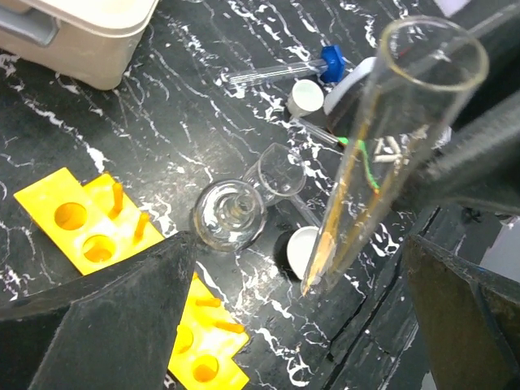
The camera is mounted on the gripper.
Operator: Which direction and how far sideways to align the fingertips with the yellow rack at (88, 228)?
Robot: left: 16.2 centimetres
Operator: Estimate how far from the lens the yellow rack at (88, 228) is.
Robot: 26.6 centimetres
